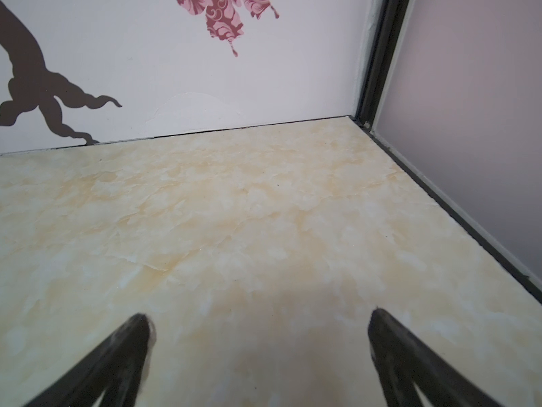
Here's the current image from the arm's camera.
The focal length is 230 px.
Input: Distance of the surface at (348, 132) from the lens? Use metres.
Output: 0.416 metres
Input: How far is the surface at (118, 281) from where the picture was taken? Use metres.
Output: 0.214 metres
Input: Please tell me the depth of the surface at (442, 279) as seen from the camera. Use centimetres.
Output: 22.1 centimetres
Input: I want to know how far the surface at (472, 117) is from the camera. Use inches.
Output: 11.6 inches
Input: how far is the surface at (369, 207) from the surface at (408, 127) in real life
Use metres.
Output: 0.198 metres
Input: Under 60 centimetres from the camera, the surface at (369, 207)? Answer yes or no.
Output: yes
